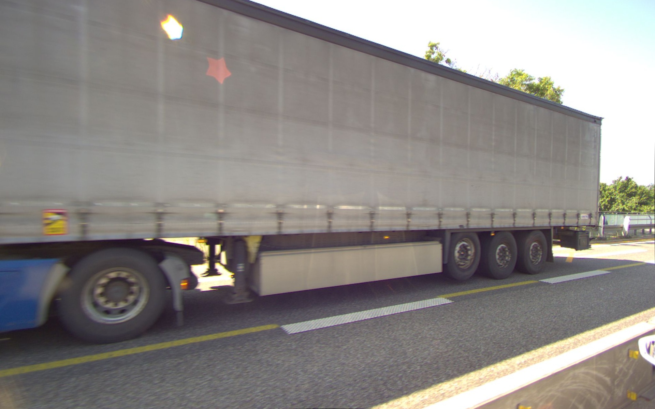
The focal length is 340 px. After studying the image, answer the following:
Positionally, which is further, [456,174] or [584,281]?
[584,281]

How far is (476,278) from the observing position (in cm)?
703

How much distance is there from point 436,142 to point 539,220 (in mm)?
3854

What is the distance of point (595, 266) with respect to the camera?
8.82m

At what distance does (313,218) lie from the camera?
15.7ft

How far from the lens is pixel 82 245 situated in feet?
13.4

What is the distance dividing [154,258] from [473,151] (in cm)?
580

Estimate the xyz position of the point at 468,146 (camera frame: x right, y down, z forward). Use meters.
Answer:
(2.69, -1.14, 6.54)

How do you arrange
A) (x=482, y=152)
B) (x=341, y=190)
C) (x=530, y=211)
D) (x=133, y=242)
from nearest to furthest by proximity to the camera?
1. (x=133, y=242)
2. (x=341, y=190)
3. (x=482, y=152)
4. (x=530, y=211)

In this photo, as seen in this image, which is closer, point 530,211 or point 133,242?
point 133,242

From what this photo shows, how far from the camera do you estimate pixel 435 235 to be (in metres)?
6.99

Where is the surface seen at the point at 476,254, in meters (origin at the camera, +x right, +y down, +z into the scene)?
(2.98, 0.93, 6.82)

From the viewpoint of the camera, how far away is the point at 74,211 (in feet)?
11.1

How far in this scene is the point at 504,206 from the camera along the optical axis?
23.5 feet

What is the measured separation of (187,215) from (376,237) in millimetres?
3376

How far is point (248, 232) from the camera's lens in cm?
429

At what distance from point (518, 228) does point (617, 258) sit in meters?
5.18

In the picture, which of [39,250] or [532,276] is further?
[532,276]

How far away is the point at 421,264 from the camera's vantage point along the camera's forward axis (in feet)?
19.9

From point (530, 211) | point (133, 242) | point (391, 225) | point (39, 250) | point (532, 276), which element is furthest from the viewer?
point (530, 211)

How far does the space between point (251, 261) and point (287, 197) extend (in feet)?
3.32

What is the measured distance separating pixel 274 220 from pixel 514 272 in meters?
6.18

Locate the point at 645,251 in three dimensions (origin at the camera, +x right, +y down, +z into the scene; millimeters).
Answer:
(11463, 1552, 12199)
